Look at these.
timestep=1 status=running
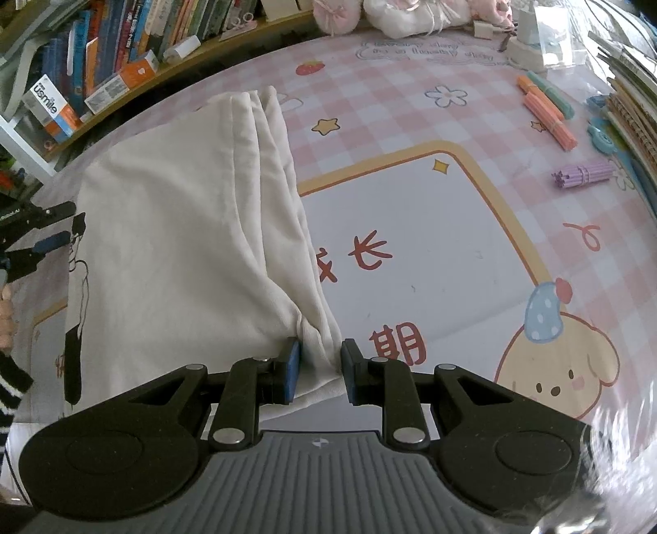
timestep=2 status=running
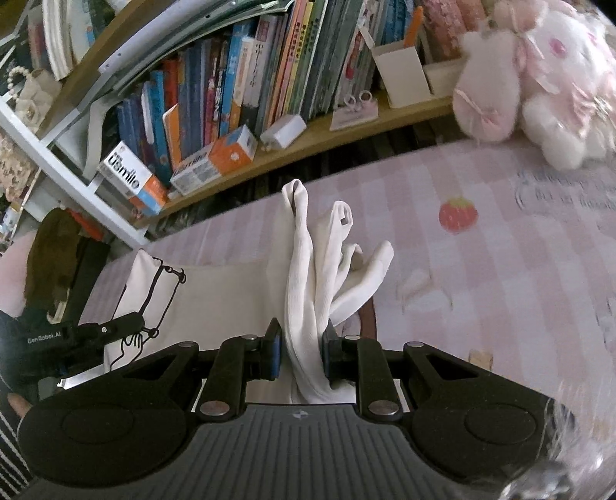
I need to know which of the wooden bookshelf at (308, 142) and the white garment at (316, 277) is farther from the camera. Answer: the wooden bookshelf
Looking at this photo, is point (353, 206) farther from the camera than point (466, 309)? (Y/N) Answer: Y
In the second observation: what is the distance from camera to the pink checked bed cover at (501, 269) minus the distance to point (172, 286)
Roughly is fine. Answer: -6cm
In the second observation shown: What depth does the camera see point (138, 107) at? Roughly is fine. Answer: 37cm
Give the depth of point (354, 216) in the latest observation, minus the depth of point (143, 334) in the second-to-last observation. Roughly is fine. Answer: 12cm
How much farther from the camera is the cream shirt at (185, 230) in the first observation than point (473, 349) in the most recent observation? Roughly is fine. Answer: 3cm
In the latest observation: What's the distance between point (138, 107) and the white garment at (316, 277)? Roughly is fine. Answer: 44cm
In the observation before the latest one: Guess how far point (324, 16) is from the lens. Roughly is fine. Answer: 33cm
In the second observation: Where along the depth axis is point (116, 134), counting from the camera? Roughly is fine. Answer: 42cm
